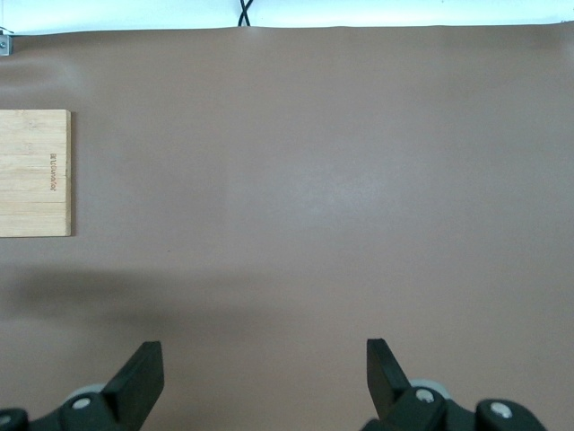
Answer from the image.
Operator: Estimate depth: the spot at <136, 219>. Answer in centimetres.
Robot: Around 66.0 centimetres.
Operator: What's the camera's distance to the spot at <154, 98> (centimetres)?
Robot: Around 66.6 centimetres.
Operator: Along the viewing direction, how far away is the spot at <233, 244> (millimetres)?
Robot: Around 662 millimetres.
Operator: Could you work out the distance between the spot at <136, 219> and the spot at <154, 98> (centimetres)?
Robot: Around 23.6 centimetres.
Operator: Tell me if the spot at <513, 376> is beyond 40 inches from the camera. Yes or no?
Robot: No.
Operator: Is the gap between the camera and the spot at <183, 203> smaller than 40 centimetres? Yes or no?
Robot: No.
